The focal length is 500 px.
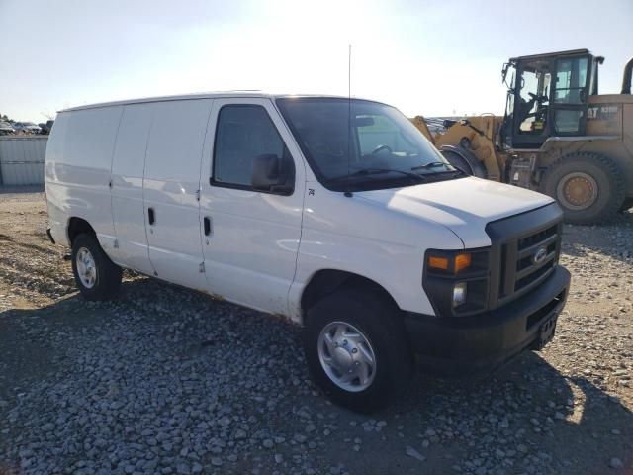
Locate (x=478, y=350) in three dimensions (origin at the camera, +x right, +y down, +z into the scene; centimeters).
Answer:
(99, 69, 304)

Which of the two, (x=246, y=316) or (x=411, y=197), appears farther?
(x=246, y=316)

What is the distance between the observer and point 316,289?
151 inches

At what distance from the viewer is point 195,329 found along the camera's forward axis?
502 cm

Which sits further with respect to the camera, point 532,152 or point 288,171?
point 532,152

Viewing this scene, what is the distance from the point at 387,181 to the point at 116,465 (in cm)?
260

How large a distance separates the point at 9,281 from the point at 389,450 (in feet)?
19.2

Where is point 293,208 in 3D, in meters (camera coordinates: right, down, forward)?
(-0.17, -0.21, 3.65)

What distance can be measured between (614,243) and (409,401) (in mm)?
6627

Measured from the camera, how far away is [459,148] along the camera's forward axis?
39.8 ft

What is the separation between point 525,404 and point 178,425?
250 centimetres

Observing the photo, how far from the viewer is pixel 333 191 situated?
3471 millimetres

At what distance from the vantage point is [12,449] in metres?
3.18

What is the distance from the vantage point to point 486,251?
9.91 ft

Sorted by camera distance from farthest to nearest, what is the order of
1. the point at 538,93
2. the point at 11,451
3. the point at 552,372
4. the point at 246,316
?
the point at 538,93
the point at 246,316
the point at 552,372
the point at 11,451

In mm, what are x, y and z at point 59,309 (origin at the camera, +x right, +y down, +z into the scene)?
(-2920, 816, 5664)

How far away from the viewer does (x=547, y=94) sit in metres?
10.9

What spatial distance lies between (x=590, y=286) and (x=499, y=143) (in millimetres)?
6531

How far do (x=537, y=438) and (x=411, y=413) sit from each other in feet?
2.72

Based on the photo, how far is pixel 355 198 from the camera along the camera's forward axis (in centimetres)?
338

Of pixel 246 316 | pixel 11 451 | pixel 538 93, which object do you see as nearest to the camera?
pixel 11 451

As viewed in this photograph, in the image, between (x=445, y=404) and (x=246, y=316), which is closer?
(x=445, y=404)

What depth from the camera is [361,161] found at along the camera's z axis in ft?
12.7
